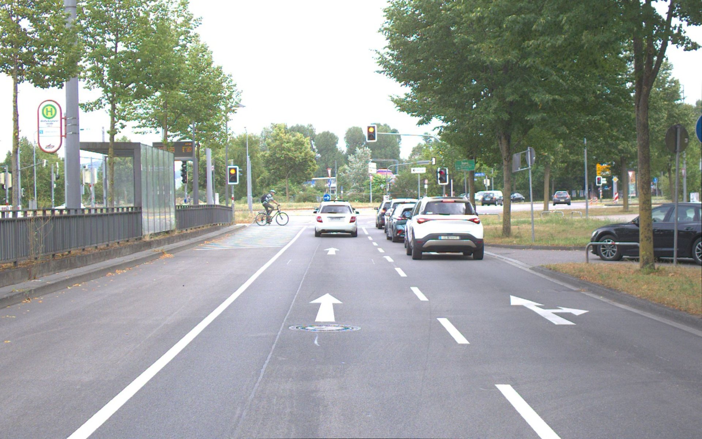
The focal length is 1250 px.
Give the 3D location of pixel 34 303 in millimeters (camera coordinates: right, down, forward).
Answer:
(-4629, 1293, 18439)

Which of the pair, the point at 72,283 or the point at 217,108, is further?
the point at 217,108

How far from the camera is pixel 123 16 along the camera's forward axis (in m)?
32.5

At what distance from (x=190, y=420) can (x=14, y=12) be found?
53.3ft

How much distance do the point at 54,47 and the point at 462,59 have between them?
2359 cm

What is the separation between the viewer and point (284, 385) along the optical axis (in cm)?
1044

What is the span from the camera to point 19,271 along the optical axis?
1999 cm

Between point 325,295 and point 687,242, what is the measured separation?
375 inches

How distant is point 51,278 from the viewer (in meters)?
21.9

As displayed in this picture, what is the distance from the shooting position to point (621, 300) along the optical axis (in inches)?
791

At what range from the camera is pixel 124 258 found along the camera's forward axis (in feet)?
95.1

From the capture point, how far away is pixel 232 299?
19.4 metres

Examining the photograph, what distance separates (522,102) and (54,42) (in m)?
21.4

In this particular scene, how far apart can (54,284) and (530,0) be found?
410 inches

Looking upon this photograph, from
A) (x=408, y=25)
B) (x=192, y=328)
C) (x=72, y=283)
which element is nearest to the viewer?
(x=192, y=328)

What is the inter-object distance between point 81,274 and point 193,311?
6.47 m

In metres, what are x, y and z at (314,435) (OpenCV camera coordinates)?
(-0.22, 1.43, 8.16)

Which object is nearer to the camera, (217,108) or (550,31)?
(550,31)

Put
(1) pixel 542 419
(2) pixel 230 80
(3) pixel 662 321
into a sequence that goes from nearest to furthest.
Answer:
(1) pixel 542 419, (3) pixel 662 321, (2) pixel 230 80

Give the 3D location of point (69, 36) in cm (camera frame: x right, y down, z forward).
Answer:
(-554, -351, 2482)

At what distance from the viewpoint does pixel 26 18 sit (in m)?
24.6

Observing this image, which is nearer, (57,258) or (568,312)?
(568,312)

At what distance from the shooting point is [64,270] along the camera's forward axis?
910 inches
